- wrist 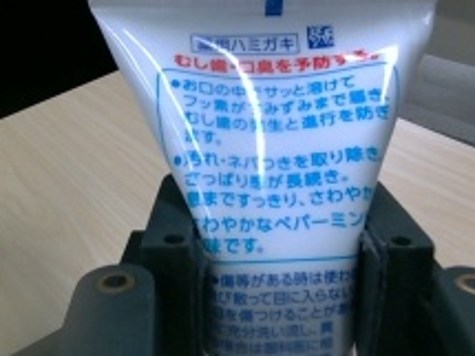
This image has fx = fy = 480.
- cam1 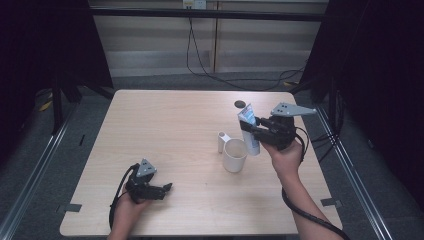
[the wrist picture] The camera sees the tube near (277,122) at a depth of 8.2 cm.
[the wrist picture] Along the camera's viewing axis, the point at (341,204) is 8.3 cm out.
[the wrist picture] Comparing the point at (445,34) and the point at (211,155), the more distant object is the point at (445,34).
